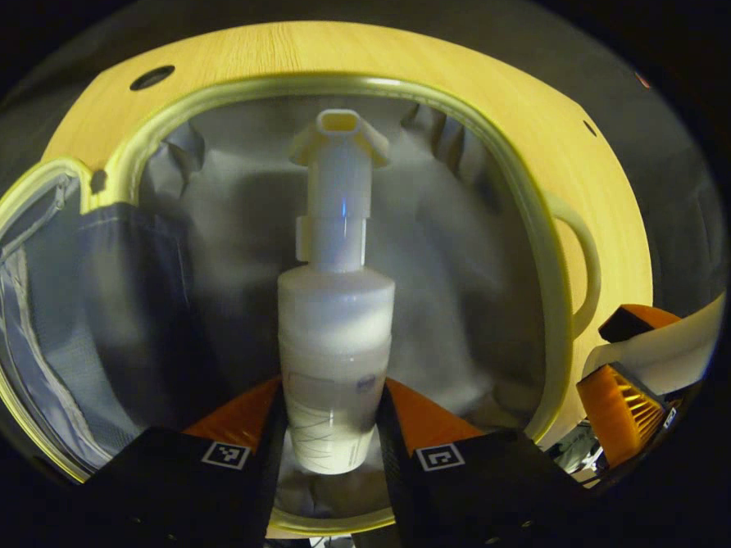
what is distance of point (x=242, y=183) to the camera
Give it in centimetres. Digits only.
12.9
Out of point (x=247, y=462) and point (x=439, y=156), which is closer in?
point (x=247, y=462)
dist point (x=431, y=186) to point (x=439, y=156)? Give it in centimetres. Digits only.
2.6
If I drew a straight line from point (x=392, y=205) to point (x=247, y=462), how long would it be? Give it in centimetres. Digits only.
16.9
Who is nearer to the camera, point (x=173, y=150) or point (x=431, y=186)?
point (x=173, y=150)
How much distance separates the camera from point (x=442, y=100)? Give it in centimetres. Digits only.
13.3
